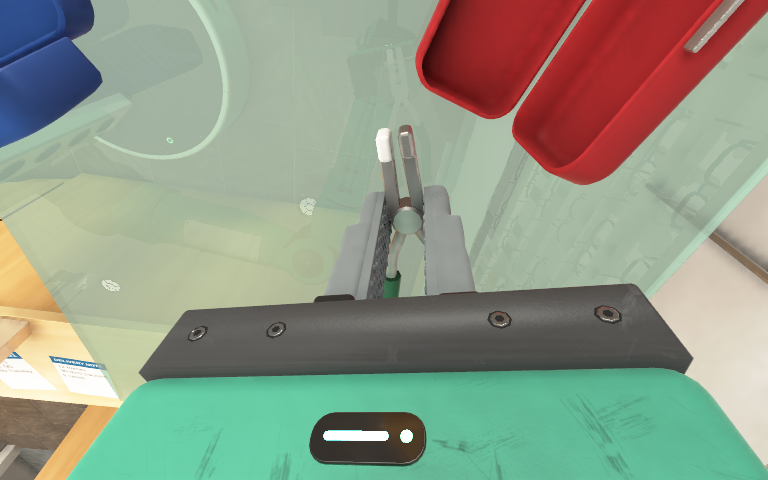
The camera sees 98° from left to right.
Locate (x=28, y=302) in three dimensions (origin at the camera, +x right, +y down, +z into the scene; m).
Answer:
(-0.961, 0.169, 0.897)

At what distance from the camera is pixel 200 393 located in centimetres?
6.6

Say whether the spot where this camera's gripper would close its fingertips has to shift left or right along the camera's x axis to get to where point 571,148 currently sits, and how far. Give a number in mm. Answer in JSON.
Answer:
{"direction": "right", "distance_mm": 100}

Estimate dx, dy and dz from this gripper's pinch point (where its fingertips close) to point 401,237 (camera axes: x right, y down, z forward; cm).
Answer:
(-0.3, 1.5, 0.2)

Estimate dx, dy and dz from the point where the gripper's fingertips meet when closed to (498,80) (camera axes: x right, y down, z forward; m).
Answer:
(0.068, -0.094, 0.066)

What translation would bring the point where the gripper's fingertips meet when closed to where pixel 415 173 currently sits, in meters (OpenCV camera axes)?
(0.002, -0.012, -0.019)

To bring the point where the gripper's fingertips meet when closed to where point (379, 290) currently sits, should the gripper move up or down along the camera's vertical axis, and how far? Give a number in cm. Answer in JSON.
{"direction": "down", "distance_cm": 3.5}

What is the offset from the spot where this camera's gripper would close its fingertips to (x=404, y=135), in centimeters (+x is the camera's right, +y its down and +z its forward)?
(-0.3, -2.5, -3.0)

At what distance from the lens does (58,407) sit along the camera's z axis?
2703 mm

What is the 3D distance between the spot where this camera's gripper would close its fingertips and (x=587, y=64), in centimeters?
14.4

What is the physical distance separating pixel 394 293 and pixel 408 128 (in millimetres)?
91

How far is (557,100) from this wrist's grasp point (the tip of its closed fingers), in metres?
0.13

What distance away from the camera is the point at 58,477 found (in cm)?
204.0

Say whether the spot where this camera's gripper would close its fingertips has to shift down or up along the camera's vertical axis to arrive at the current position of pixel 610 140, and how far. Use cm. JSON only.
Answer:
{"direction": "up", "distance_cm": 3.0}

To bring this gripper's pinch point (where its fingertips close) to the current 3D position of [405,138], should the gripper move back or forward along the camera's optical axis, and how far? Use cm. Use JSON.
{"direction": "back", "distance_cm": 3.0}

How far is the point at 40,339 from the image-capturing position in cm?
90.5

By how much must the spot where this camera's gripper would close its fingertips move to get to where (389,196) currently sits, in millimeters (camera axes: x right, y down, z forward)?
(-9, -3, -11)

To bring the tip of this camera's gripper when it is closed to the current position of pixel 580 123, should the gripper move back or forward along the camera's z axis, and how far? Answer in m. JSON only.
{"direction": "forward", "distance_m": 0.032}
